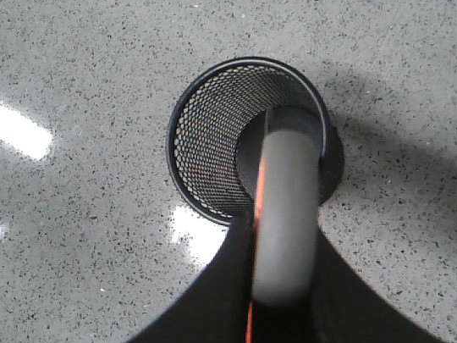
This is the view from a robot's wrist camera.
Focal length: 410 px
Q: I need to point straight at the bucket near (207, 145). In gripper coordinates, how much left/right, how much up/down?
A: 40 mm to the left, 26 mm down
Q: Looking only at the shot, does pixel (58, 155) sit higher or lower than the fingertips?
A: higher
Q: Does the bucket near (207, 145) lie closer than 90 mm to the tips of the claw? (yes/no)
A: no
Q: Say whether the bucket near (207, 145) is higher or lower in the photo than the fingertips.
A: higher
